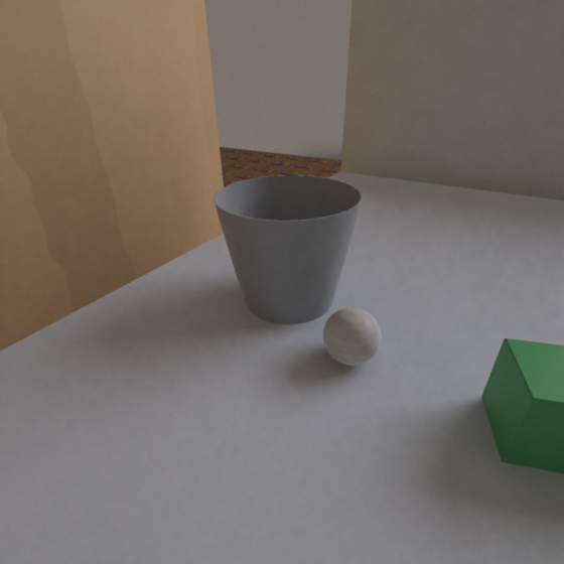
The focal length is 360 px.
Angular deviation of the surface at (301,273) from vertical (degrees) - 10 deg
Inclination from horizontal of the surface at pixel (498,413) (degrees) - 90 deg
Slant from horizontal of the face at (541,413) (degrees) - 90 deg
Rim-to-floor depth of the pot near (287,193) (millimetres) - 97 mm
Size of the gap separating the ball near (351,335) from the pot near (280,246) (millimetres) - 28 mm
